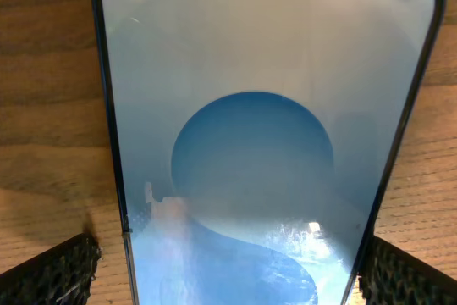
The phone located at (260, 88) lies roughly 2 inches from the fingertips.
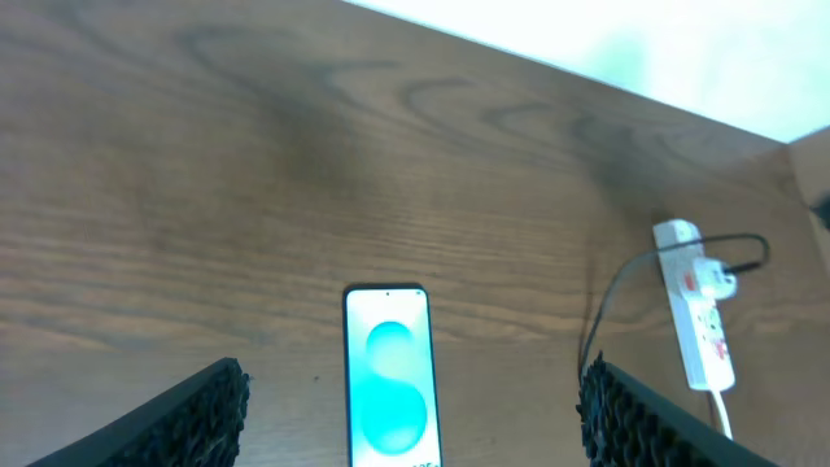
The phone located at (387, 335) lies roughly 10 inches from the fingertips.
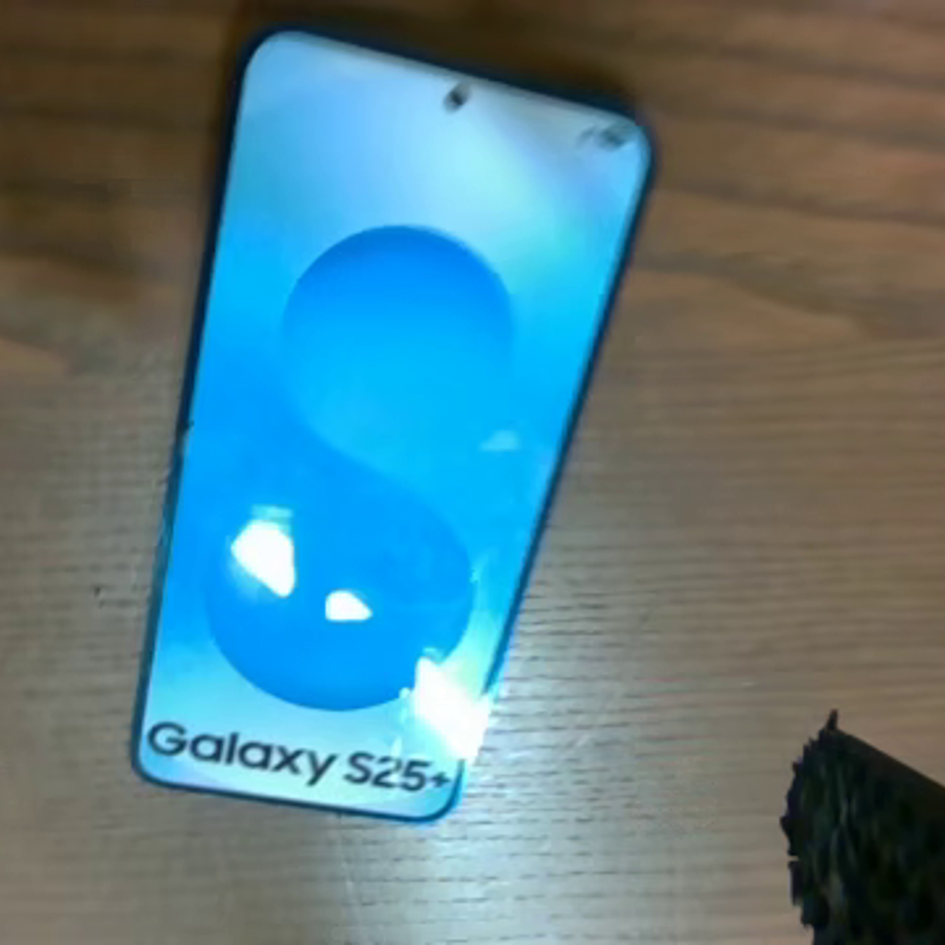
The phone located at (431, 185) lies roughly 4 inches from the fingertips.
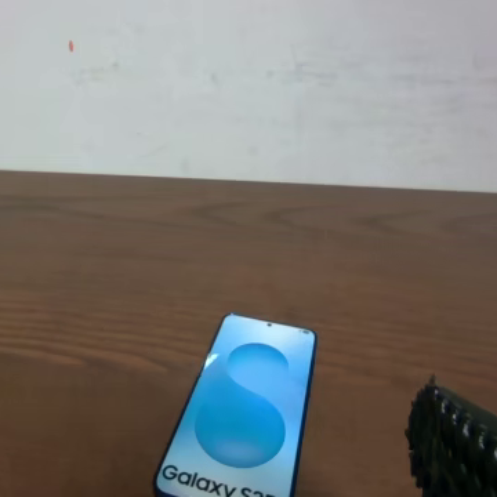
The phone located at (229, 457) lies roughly 7 inches from the fingertips.
